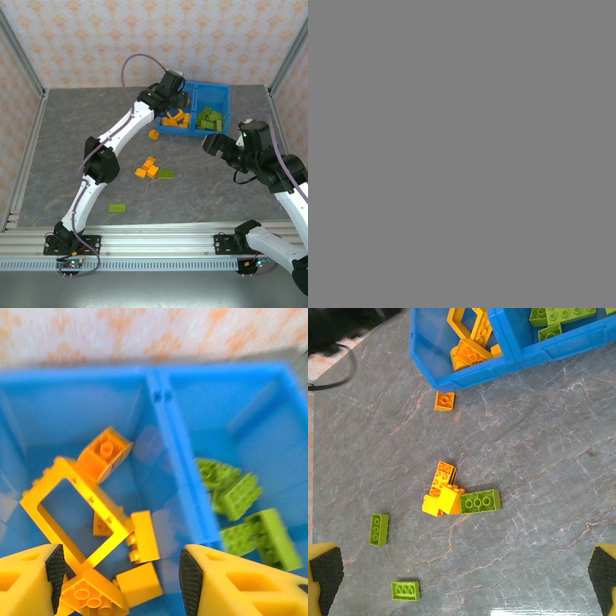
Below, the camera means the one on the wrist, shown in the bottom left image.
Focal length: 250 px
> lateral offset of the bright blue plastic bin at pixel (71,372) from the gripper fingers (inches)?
Left 1.8in
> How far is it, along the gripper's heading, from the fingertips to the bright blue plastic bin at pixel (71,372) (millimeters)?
Roughly 168mm
